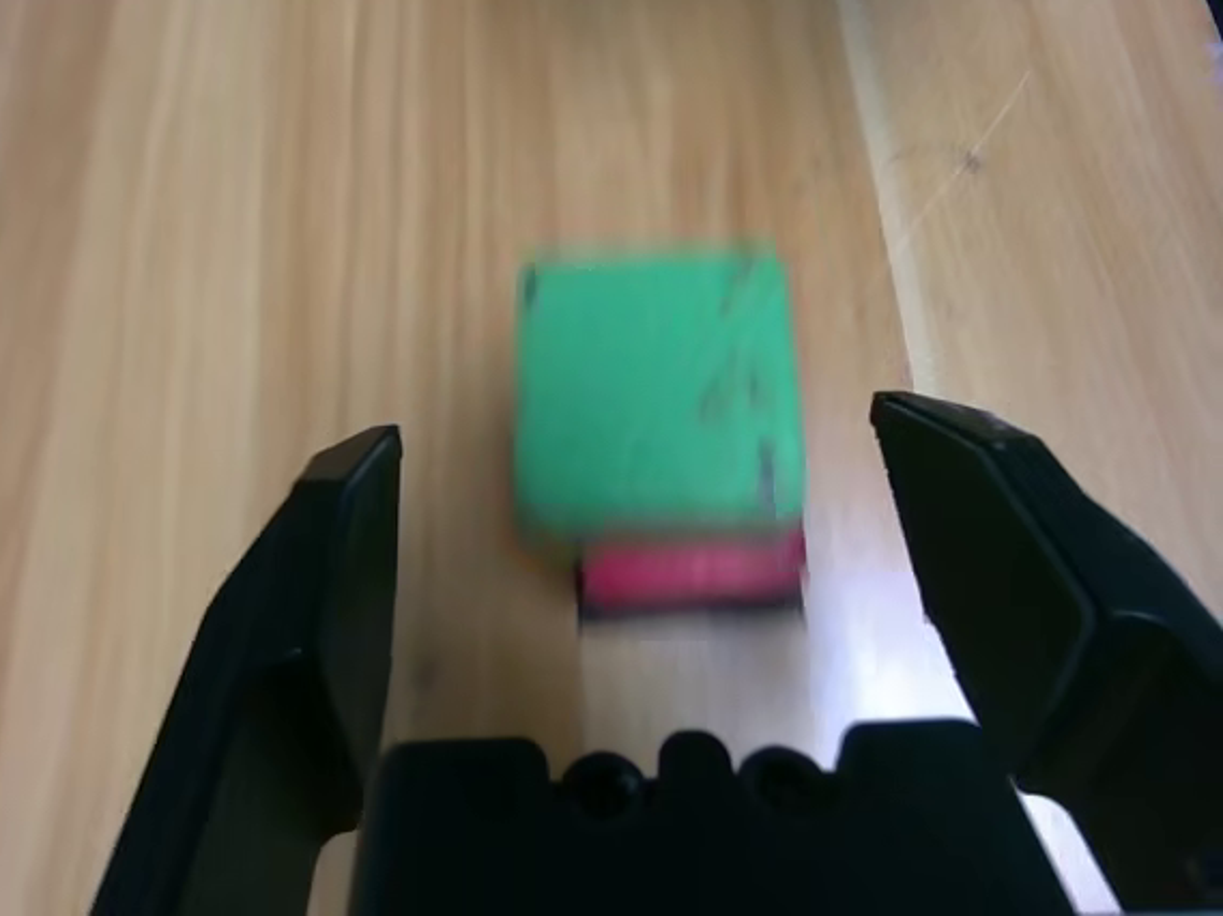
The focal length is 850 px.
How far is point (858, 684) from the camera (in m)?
0.17
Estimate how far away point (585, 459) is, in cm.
12.4
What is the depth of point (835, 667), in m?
0.17
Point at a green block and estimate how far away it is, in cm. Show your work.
Location: (656, 368)
Edge pixels: (518, 401), (798, 388)
Apparent size = sqrt((798 - 518)**2 + (401 - 388)**2) = 280 px
True size ~ 4.1 cm
Depth = focal length * true size / apparent size = 850 * 4.1 / 280 = 12.4 cm
